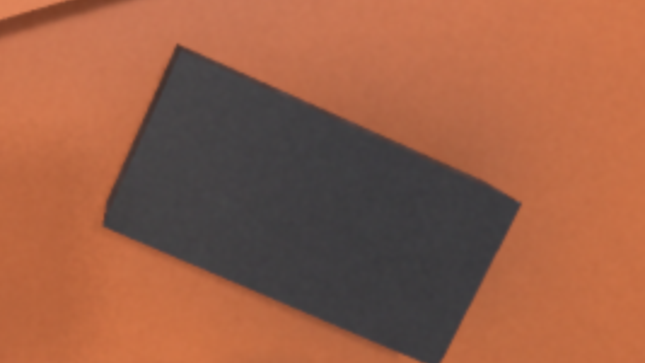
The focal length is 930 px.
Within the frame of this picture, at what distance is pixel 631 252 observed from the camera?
21.1cm

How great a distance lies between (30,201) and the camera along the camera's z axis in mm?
184

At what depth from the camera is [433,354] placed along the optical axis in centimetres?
18.6

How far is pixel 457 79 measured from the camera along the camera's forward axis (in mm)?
196
